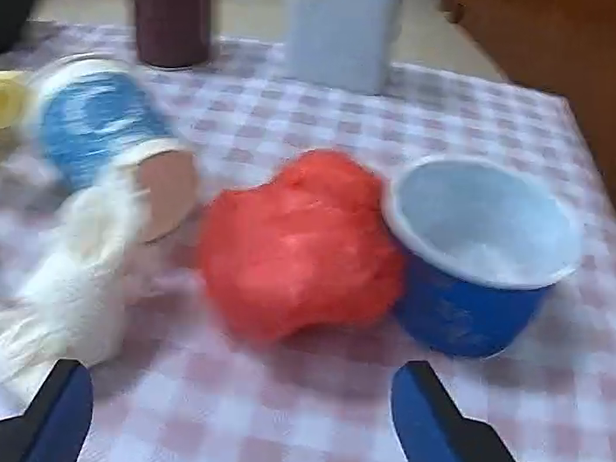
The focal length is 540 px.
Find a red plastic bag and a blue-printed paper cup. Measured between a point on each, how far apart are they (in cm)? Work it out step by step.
Red plastic bag: at (300, 251), depth ≈ 18.0 cm
Blue-printed paper cup: at (91, 116), depth ≈ 23.1 cm
Gap across the image ≈ 10.5 cm
Depth gap = 23.1 - 18.0 = 5.1 cm
Total distance = sqrt(gap across the image^2 + depth gap^2) = sqrt(10.5^2 + 5.1^2) = 11.7 cm
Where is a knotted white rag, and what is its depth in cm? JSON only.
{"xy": [66, 310], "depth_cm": 17.8}
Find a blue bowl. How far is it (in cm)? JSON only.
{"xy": [484, 235], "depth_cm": 22.9}
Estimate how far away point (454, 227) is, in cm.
23.1
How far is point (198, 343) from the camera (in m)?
0.206
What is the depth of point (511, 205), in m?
0.215
